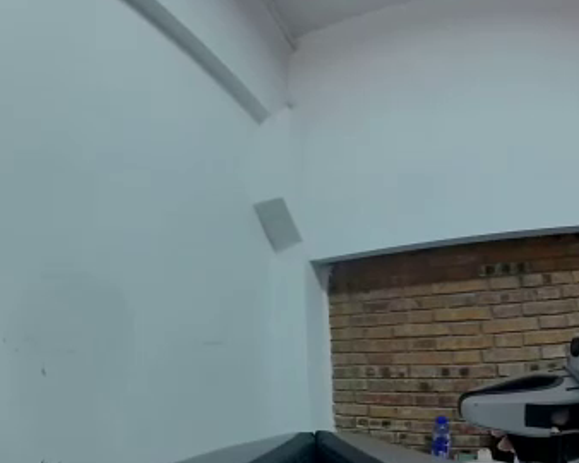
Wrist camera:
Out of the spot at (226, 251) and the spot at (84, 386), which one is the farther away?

The spot at (226, 251)

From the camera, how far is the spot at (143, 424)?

Approx. 52.4 centimetres

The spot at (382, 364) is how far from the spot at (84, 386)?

Approx. 117.3 centimetres

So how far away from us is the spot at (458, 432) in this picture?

Approx. 76.9 centimetres

